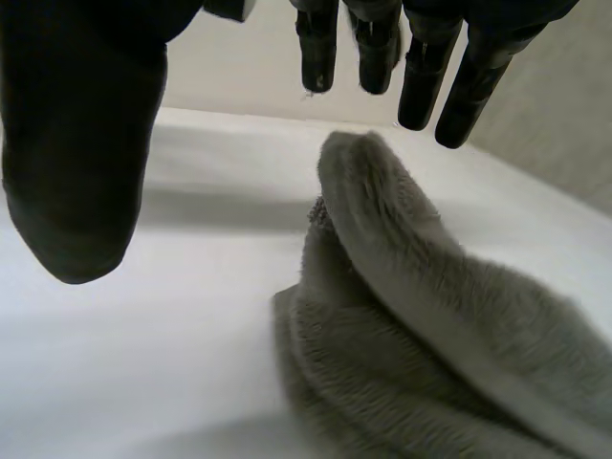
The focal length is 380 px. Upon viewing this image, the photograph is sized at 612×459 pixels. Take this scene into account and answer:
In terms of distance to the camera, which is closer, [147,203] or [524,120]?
[147,203]

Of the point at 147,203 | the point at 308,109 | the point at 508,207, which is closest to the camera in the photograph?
the point at 147,203

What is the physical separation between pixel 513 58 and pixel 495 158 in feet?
0.622

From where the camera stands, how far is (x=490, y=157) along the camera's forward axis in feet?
2.495

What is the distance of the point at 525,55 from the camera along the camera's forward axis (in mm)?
699

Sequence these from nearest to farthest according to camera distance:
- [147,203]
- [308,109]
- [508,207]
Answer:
[147,203] < [508,207] < [308,109]

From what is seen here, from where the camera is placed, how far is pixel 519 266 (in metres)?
0.398

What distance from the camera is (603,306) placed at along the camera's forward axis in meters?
0.361

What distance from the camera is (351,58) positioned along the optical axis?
2.371 ft

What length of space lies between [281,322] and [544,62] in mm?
700

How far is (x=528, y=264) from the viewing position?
1.326 feet

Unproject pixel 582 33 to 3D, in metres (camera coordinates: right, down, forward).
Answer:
(0.459, -0.315, 0.612)

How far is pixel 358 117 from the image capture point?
2.635 feet

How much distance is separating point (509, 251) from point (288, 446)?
13.30 inches

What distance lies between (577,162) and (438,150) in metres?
0.225

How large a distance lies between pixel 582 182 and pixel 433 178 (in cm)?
26.5

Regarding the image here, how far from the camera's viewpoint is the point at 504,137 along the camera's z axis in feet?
2.436

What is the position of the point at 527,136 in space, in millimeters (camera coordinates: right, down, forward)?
(421, -169, 700)

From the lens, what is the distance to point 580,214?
0.573 metres

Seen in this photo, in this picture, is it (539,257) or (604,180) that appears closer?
(539,257)

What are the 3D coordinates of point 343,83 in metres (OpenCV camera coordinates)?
(0.082, -0.284, 0.749)

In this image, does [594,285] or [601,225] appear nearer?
[594,285]

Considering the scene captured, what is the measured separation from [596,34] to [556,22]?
0.077 metres
